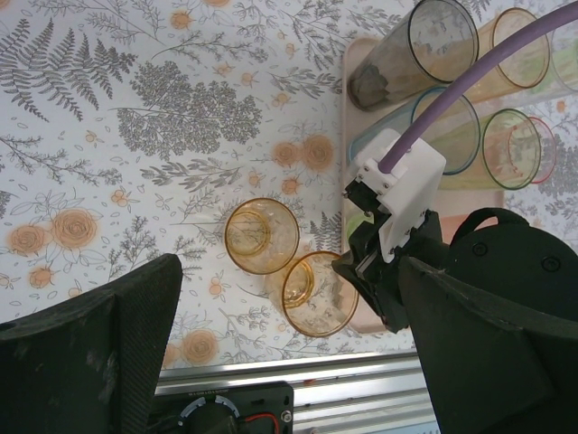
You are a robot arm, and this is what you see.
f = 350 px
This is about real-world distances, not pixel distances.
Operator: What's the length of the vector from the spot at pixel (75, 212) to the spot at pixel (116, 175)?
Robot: Roughly 0.055 m in a straight line.
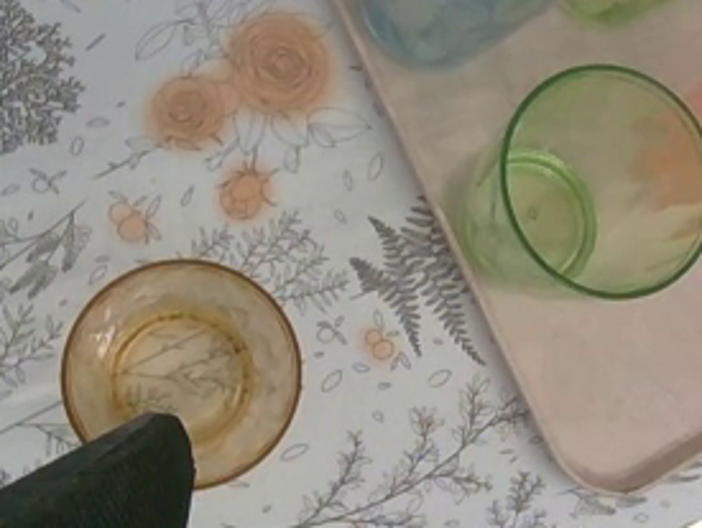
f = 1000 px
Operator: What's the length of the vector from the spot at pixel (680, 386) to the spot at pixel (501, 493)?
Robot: Roughly 0.096 m in a straight line.
